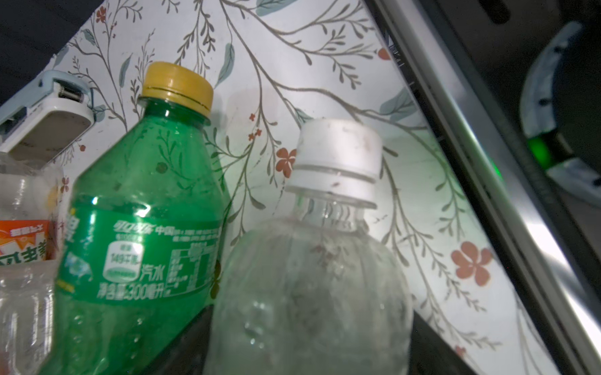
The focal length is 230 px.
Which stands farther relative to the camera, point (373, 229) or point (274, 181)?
point (274, 181)

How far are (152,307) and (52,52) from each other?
37.1cm

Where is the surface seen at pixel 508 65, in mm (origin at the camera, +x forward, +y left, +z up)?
(86, -79, 44)

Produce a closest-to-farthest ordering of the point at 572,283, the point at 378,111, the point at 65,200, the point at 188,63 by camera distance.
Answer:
the point at 572,283 < the point at 378,111 < the point at 188,63 < the point at 65,200

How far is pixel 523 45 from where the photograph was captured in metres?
0.08

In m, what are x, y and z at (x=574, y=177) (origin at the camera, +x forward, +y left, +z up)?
(0.071, -0.088, 0.003)

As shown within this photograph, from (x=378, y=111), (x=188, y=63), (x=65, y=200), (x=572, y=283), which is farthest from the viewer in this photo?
(x=65, y=200)

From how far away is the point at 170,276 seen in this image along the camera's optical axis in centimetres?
9.2

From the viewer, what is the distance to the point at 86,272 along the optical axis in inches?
3.26

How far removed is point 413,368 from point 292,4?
0.18m

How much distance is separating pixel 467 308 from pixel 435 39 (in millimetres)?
105

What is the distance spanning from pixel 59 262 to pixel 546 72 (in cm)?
18.6

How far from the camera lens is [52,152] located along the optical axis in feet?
0.67

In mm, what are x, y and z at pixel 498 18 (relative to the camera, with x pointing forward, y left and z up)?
(89, -79, 63)

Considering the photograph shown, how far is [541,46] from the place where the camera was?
8.2 centimetres

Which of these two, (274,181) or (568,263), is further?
(274,181)

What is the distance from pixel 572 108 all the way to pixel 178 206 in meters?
0.14

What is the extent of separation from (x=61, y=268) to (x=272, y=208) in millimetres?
85

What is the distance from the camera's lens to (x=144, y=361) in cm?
9.0

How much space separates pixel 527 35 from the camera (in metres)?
0.08

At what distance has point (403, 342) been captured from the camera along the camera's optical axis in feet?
0.23

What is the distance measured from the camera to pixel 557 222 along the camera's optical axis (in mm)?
77

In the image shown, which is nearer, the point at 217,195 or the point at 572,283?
the point at 572,283
